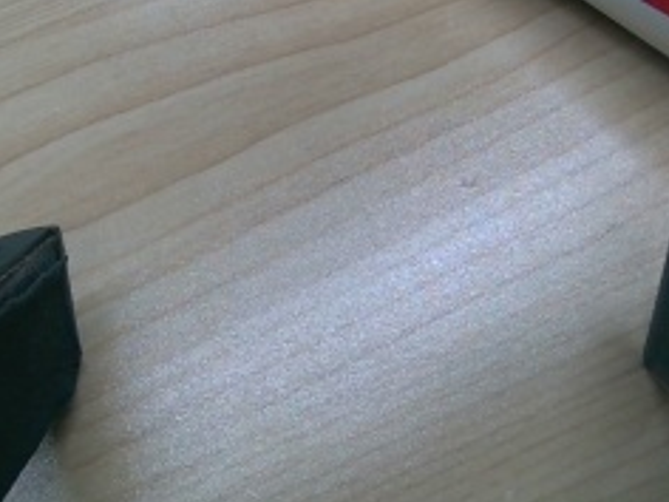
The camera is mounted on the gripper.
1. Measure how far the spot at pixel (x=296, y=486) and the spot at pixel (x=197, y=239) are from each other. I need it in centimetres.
approx. 4.4 centimetres
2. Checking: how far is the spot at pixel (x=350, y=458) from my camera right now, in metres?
approx. 0.093 metres
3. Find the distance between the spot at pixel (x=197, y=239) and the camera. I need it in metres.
approx. 0.107 metres
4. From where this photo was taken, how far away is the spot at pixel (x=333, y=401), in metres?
approx. 0.096 metres
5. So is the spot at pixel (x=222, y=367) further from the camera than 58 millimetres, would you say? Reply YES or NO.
YES
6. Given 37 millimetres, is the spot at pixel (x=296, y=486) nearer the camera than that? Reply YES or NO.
NO
